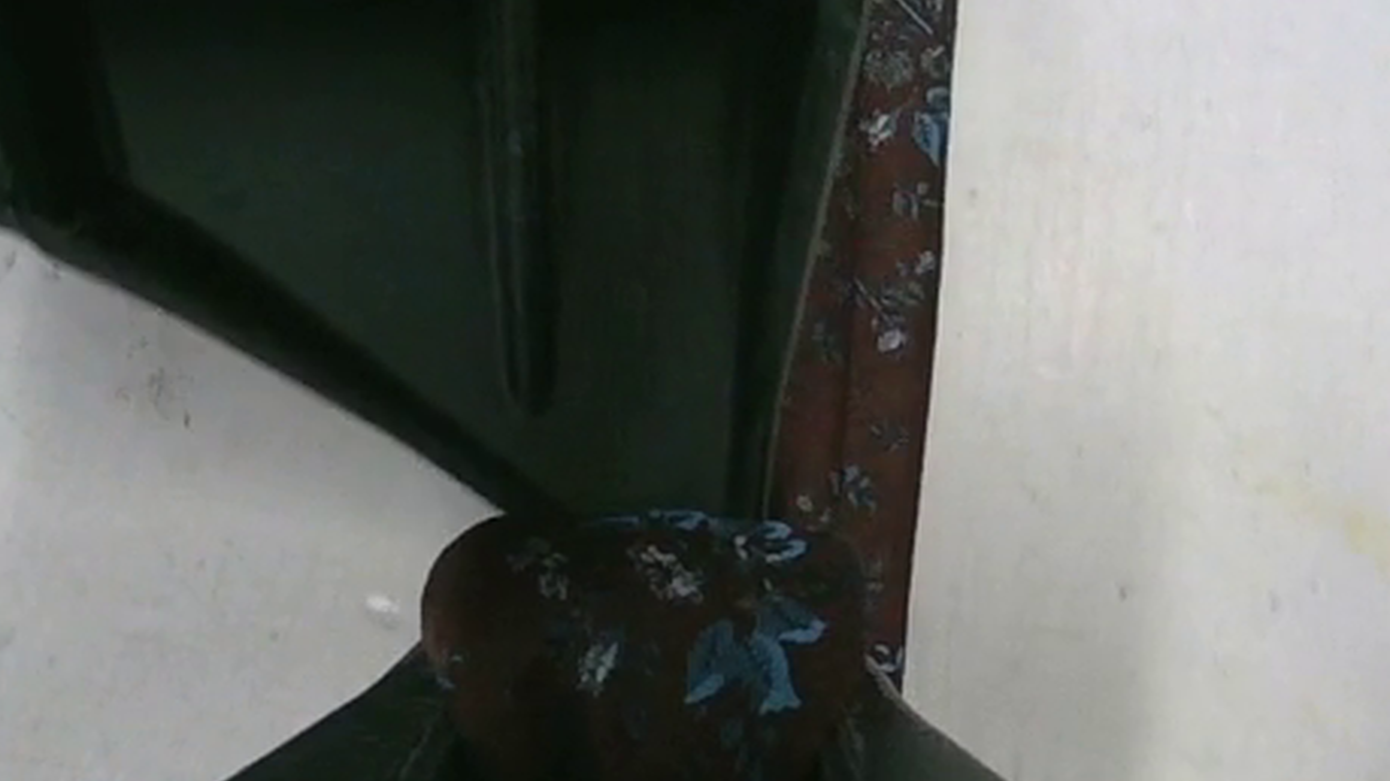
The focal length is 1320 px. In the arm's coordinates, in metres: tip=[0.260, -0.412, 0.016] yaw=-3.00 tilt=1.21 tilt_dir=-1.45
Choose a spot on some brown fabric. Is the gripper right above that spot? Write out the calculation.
Brown fabric: at (852, 425)
Going straight down, the gripper lands at: (662, 622)
Error right in the picture ≈ 0.023 m
Error up in the picture ≈ 0.025 m
Picture right, in the arm's axes = (cos(yaw), sin(yaw)) = (cos(-3.00), sin(-3.00)) = (-0.990, -0.141)
Picture up, in the arm's axes = (-sin(yaw), cos(yaw)) = (0.141, -0.990)
Move = error right * picture right + error up * picture up = 0.023 * (-0.990, -0.141) + 0.025 * (0.141, -0.990) = (-0.019, -0.028) m
New position = tip + move = (0.260, -0.412) + (-0.019, -0.028) = (0.241, -0.440) m
Length of the move = sqrt((-0.019)^2 + (-0.028)^2) = 0.034 m
Lined up (within 0.02 m)? 0.034 >= 0.02, so no
